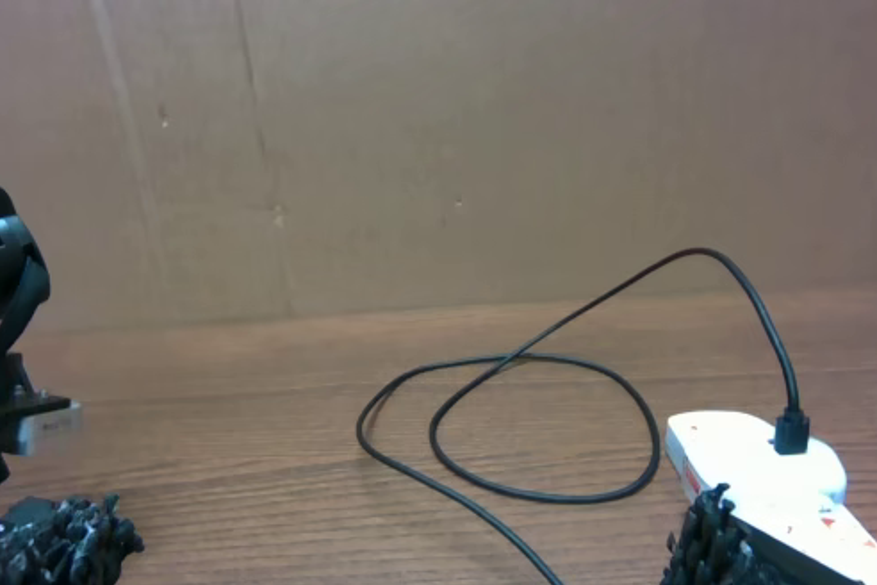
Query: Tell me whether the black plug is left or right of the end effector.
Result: right
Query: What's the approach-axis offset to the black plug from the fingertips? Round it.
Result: ~0.17 metres
